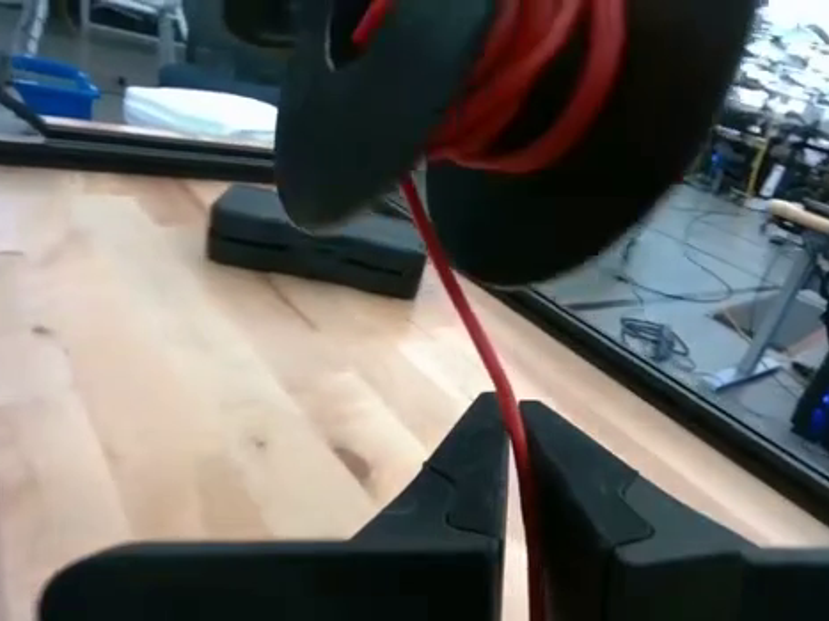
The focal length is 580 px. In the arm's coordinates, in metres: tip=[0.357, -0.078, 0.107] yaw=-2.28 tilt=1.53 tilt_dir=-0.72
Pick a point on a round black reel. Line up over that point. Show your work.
Round black reel: pixel (529, 222)
Where the gripper would land: below the image
Gap right in the image ~ -0.008 m
Gap up in the image ~ -0.009 m (as if seen from straight overhead; perspective puts the point's pixel above the landing spot)
Image right, in the arm's axes = (cos(yaw), sin(yaw)) = (cos(-2.28), sin(-2.28)) = (-0.651, -0.759)
Image up, in the arm's axes = (-sin(yaw), cos(yaw)) = (0.759, -0.651)
Move = gap right * image right + gap up * image up = -0.008 * (-0.651, -0.759) + (-0.009) * (0.759, -0.651) = (-0.002, 0.012) m
Goal = tip + move = (0.357, -0.078) + (-0.002, 0.012) = (0.355, -0.066) m
Distance to move = sqrt((-0.002)**2 + 0.012**2) = 0.012 m
Lined up already (within 0.02 m)? 0.012 < 0.02, so yes
